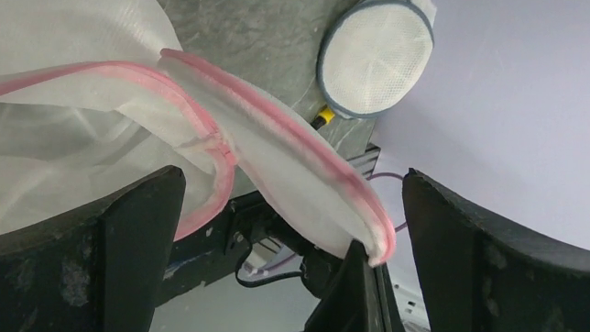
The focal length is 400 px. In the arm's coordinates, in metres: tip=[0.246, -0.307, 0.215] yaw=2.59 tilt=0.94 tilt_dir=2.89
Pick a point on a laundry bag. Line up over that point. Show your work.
Laundry bag: pixel (59, 13)
Where the gripper would land: (71, 49)
Offset right in the picture ≈ -0.003 m
Offset up in the picture ≈ 0.025 m
Picture right, in the arm's axes = (cos(yaw), sin(yaw)) = (cos(2.59), sin(2.59)) = (-0.852, 0.524)
Picture up, in the arm's axes = (-sin(yaw), cos(yaw)) = (-0.524, -0.852)
Move = offset right × picture right + offset up × picture up = -0.003 × (-0.852, 0.524) + 0.025 × (-0.524, -0.852) = (-0.011, -0.023) m
Goal = tip + move = (0.246, -0.307) + (-0.011, -0.023) = (0.235, -0.330) m
Length of the move = √((-0.011)² + (-0.023)²) = 0.025 m
Lined up before the move (within 0.02 m)? 0.025 ≥ 0.02, so no
